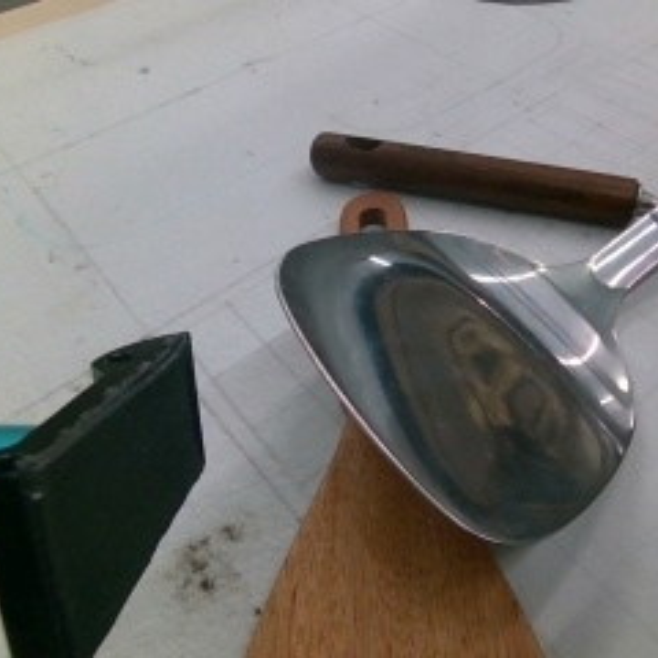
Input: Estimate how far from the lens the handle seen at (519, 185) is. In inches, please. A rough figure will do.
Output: 9in
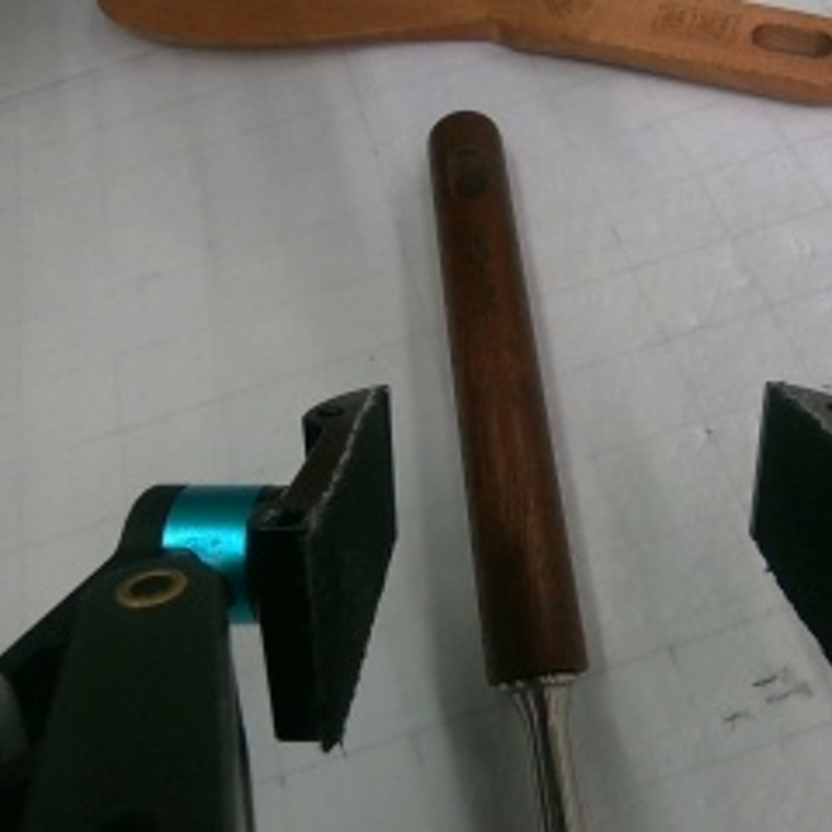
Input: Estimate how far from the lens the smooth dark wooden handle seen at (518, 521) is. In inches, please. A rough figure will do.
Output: 5in
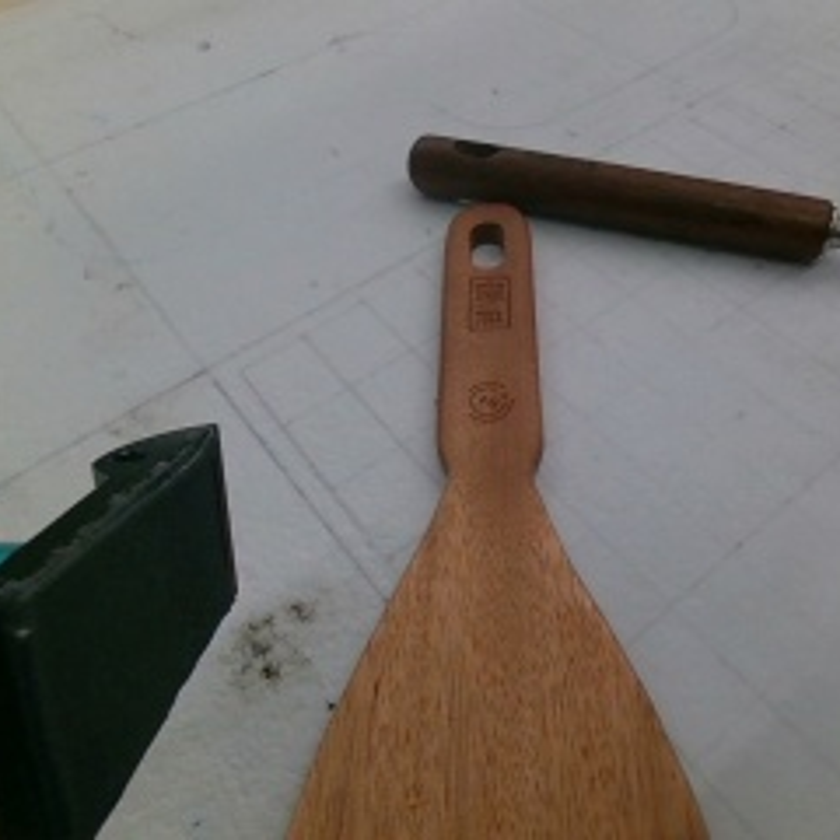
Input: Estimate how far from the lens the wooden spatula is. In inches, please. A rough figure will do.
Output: 5in
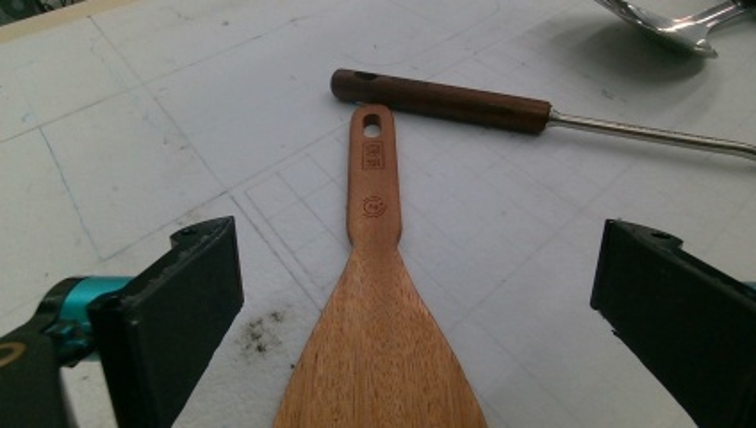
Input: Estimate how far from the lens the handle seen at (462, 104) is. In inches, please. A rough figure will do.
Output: 9in
